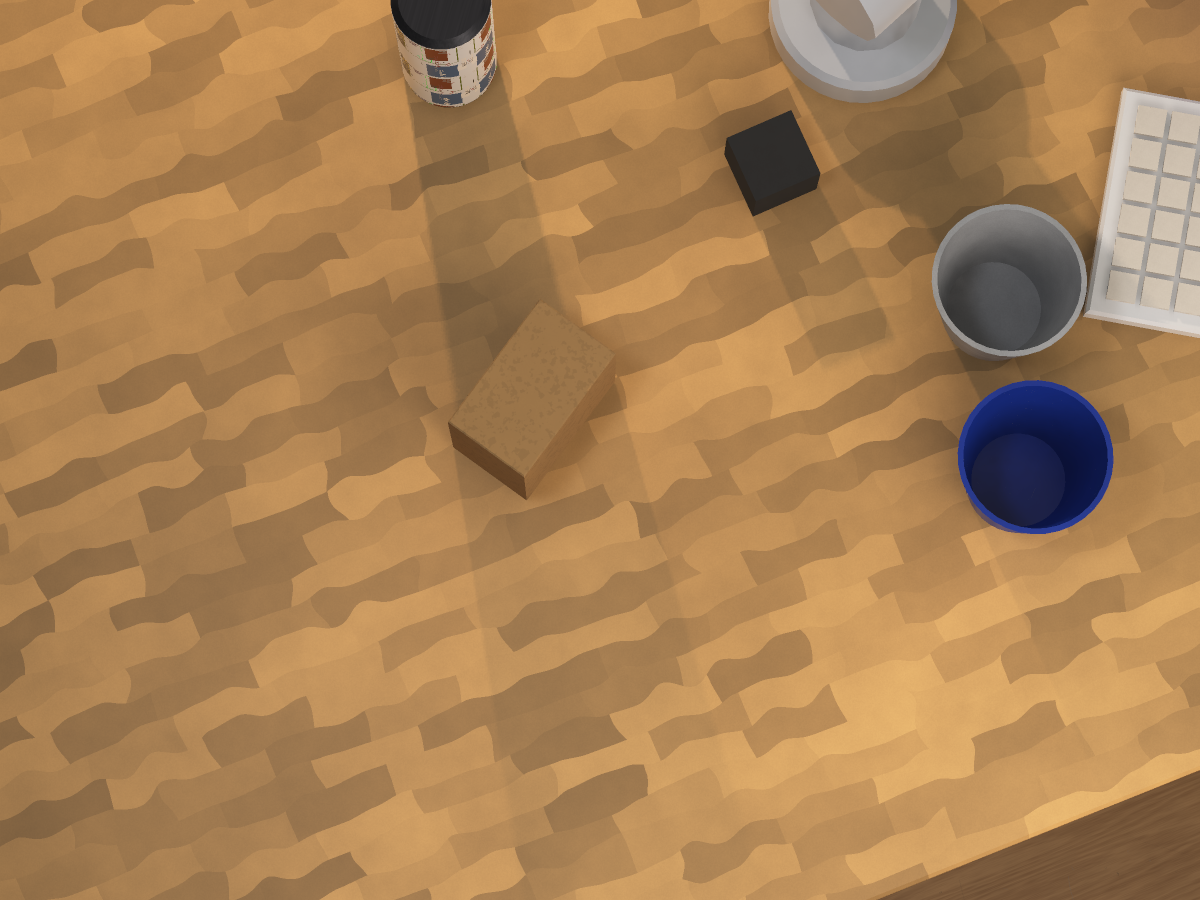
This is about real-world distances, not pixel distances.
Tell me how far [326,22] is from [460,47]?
156 millimetres

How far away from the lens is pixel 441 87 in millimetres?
2091

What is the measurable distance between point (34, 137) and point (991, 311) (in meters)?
0.54

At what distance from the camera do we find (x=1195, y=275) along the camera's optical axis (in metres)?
2.11

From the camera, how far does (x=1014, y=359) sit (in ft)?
6.95

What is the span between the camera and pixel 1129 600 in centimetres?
209.8

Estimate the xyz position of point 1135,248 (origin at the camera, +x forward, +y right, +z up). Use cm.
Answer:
(211.1, 29.5, 11.1)

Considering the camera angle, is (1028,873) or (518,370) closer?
(518,370)

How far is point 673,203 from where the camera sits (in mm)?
2132

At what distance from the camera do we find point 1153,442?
6.929 ft

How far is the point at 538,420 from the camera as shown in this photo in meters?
2.02

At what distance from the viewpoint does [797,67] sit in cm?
212.1

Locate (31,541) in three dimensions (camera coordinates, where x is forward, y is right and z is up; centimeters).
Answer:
(210.1, -31.2, -5.0)

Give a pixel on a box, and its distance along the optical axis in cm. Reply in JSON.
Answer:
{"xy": [533, 399], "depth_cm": 202.6}

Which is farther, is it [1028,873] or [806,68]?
[1028,873]

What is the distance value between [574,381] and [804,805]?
26.6 centimetres

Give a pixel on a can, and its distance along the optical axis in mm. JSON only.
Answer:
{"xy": [446, 48], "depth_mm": 2011}

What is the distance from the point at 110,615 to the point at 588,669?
0.26m
